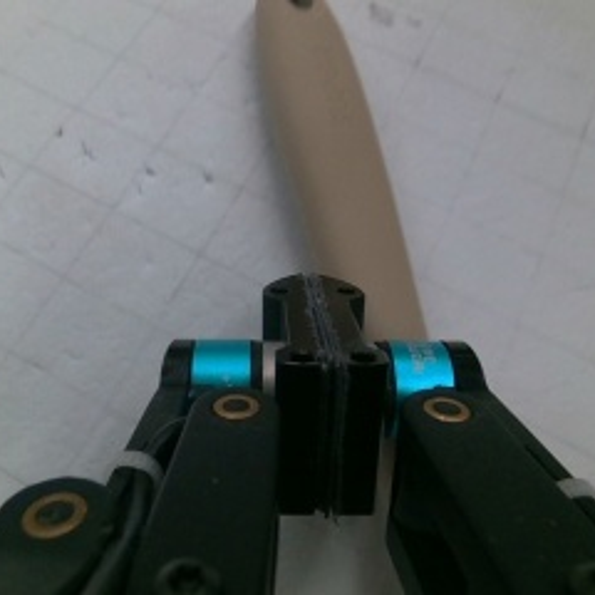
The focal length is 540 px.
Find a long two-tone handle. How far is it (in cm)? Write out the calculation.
Pixel: (311, 83)
Opposite edges: (294, 183), (380, 158)
Size in pixels = √((380 − 294)² + (183 − 158)²) = 90 px
Real size ≈ 2.2 cm
Depth = focal length × real size / size in pixels = 540 × 2.2 / 90 = 13.2 cm
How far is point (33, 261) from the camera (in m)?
0.121
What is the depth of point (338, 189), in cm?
11.7
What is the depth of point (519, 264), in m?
0.127
